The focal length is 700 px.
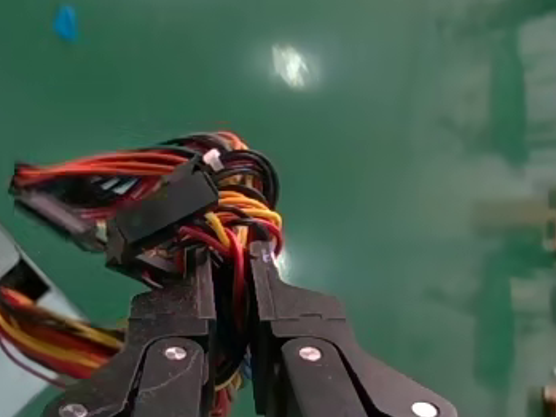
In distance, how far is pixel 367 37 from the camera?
2.77 meters

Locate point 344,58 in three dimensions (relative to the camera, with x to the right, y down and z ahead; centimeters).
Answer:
(23.0, -54.2, 262.3)

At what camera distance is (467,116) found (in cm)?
358.5

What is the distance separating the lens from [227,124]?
2.04 m

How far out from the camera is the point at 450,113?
341.1 cm

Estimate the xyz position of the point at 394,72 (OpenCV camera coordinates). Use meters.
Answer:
(0.456, -0.546, 2.946)

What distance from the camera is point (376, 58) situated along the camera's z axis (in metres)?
2.83

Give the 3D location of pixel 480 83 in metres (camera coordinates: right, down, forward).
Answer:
(0.988, -0.615, 3.678)

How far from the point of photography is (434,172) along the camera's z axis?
3.26 m

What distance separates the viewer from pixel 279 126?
88.95 inches

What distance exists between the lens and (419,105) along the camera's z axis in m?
3.15

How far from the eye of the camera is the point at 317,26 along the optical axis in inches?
97.36
